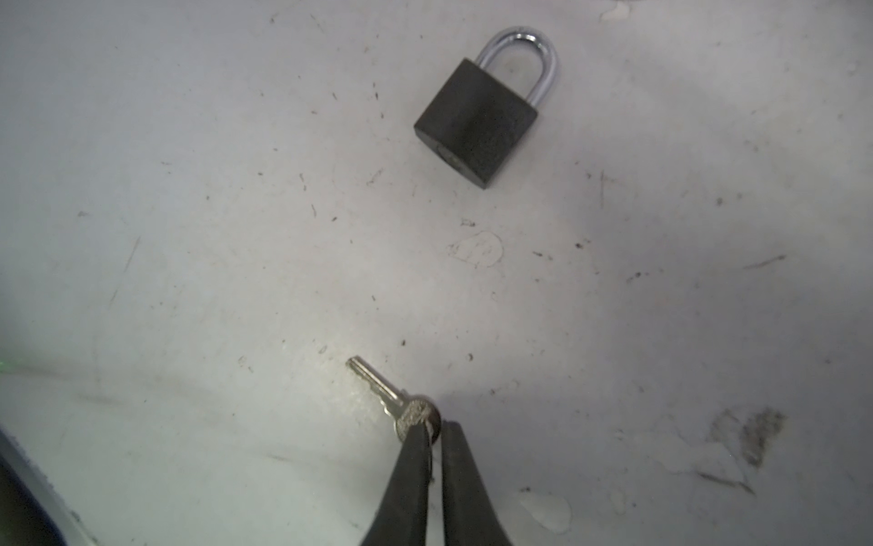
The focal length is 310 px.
Question: In the gripper's own frame, what is the left/right and up/down move toward the shackle at [525, 35]? Measure in centimetres.
Answer: 3.6 cm to the right / 10.7 cm up

Question: Distance from the jaw tips to the small silver key at [413, 410] along the approach axis? Measure in centimetres.
Answer: 1.3 cm

Question: what's the in-plane offset to the padlock at [474, 122] from the tool tip's line
Measure in centimetres.
Answer: 1.6 cm to the right / 8.1 cm up

